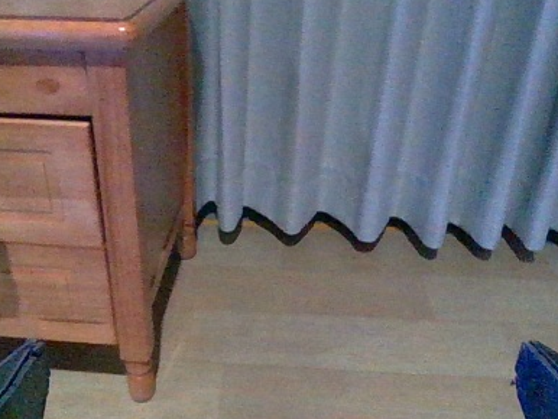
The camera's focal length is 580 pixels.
Q: What's the depth of the surface at <208, 187> in this frame? Use inches. Round it. Tell me briefly.
A: 43 inches from the camera.
Q: What's the depth of the surface at <130, 276> in this frame? Use inches. Round it. Tell me briefly.
A: 25 inches from the camera.
Q: What's the depth of the surface at <365, 126> in this frame? Use inches. Round it. Tell me briefly.
A: 41 inches from the camera.
Q: What's the depth of the surface at <534, 72> in this frame? Use inches. Round it. Tell me briefly.
A: 38 inches from the camera.
Q: What's the depth of the surface at <493, 16> in this frame? Use inches. Round it. Tell me briefly.
A: 37 inches from the camera.
Q: What's the depth of the surface at <503, 266> in this frame? Use inches. Round it. Tell me briefly.
A: 43 inches from the camera.
